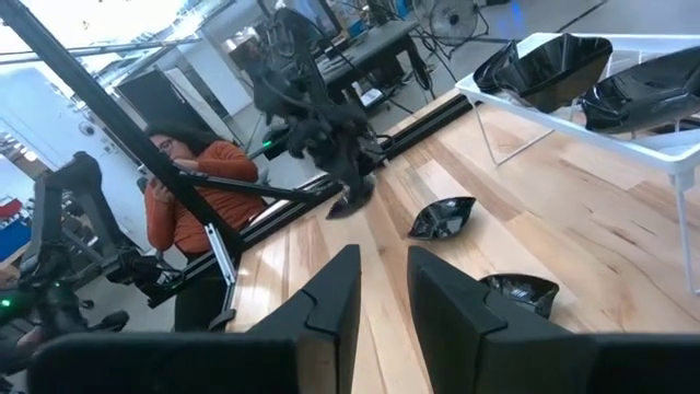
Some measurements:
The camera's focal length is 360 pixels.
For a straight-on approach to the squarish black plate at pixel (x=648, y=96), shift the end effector 21 centimetres right and 4 centimetres up.
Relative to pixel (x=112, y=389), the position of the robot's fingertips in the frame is higher.
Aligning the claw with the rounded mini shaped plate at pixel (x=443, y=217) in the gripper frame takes 12 centimetres right and 15 centimetres down.
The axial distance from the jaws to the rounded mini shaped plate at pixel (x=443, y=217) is 37 centimetres.
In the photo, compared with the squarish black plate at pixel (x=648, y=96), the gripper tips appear lower.
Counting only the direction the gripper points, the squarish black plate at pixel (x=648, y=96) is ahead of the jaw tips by 17 centimetres.
